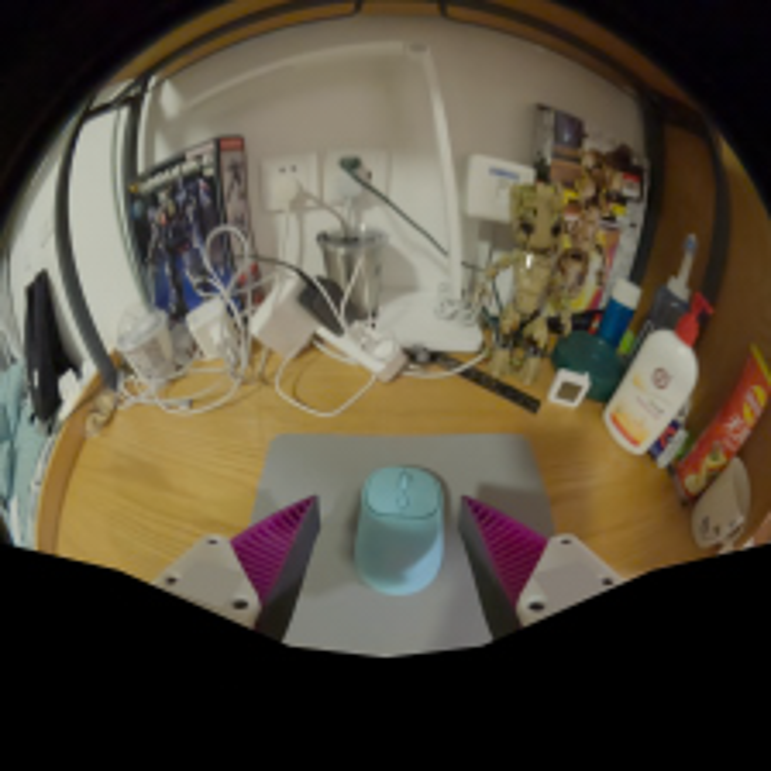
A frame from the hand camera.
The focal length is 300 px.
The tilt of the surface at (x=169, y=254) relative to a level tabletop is 90°.
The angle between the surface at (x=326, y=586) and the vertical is 90°.
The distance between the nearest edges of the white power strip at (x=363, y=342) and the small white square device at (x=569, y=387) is 0.176m.
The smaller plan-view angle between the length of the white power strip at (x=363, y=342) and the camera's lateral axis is 40°.
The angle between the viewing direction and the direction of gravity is 46°.
